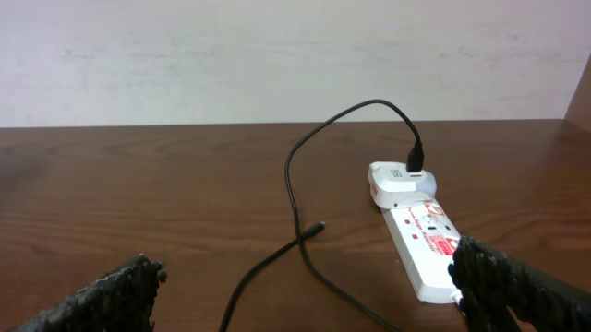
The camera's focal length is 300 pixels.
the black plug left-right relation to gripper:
right
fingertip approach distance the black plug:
24 centimeters
